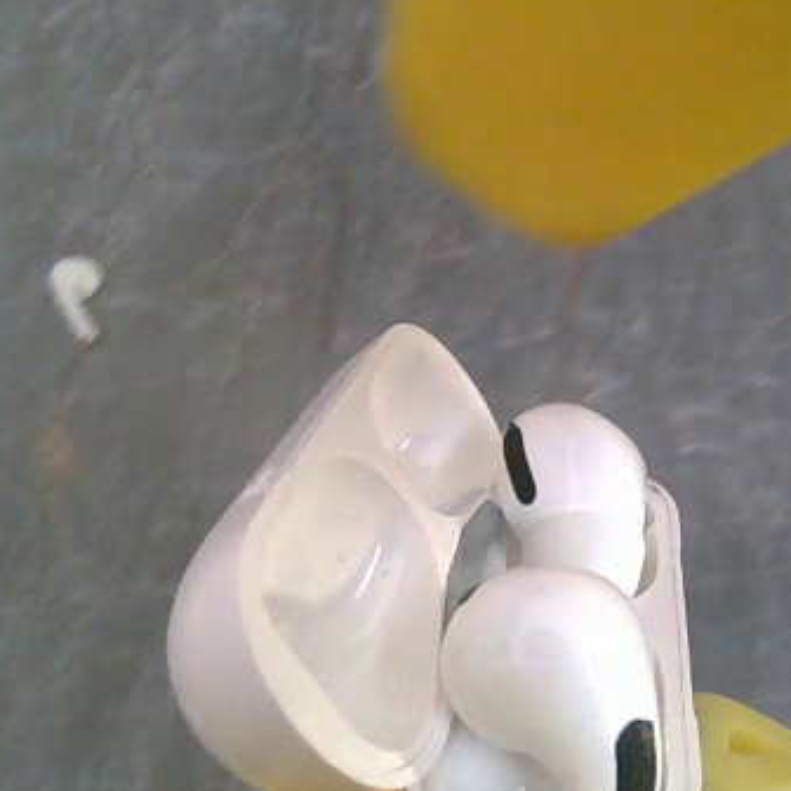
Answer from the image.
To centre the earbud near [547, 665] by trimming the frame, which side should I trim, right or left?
left
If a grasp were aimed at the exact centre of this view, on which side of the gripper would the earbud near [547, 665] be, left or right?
right
